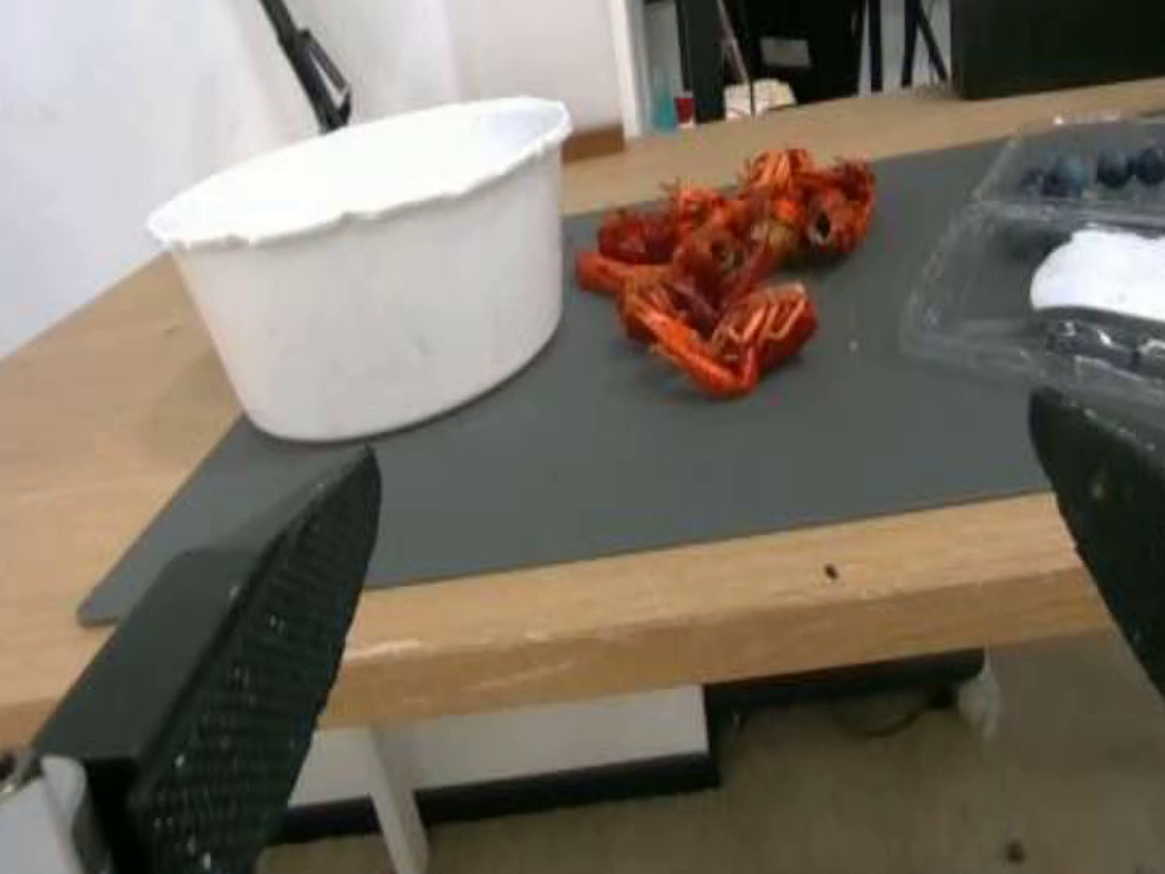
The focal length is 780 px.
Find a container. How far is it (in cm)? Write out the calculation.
Position in the image: (375, 273)
Edge pixels: (209, 330), (559, 218)
Span in pixels = √((559 − 209)² + (330 − 218)²) = 367 px
Real span ≈ 18.0 cm
Depth = focal length × real span / span in pixels = 780 × 18.0 / 367 = 38.3 cm
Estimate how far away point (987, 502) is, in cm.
27.4
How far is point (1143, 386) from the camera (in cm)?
30.1
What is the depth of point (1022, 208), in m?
0.41
